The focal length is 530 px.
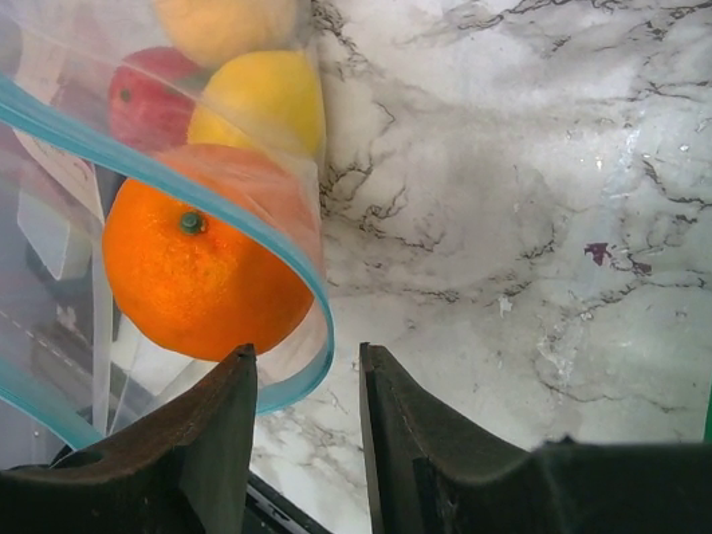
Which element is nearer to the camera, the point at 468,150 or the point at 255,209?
the point at 255,209

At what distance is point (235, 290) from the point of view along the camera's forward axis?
0.494ft

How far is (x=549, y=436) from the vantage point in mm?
233

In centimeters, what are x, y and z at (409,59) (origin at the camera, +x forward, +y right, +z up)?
(26.3, 2.6, 10.2)

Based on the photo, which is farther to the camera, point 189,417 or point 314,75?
point 314,75

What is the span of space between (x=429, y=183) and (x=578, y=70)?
0.260 feet

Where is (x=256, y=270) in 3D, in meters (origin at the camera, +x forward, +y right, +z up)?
(0.150, -0.029, -0.001)

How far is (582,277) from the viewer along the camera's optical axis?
220 millimetres

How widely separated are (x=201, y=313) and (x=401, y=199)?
0.481ft

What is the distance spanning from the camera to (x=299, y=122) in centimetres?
25.6

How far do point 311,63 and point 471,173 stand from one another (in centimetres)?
10.1

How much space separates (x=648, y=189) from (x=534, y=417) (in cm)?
10.7

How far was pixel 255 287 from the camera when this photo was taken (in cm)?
15.2

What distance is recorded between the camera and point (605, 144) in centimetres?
21.2

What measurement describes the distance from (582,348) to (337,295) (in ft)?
0.443

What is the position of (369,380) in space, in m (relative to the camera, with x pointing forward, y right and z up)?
(0.123, 0.003, -0.027)

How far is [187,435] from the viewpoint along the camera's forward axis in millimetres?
83

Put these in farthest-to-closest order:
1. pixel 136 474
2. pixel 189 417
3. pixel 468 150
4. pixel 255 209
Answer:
pixel 468 150 → pixel 255 209 → pixel 189 417 → pixel 136 474

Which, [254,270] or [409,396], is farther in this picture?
[254,270]

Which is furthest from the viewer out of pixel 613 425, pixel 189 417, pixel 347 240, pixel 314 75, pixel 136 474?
pixel 347 240

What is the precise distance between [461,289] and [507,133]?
73mm

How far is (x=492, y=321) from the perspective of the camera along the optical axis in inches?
9.67

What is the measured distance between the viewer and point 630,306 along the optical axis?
0.689 ft
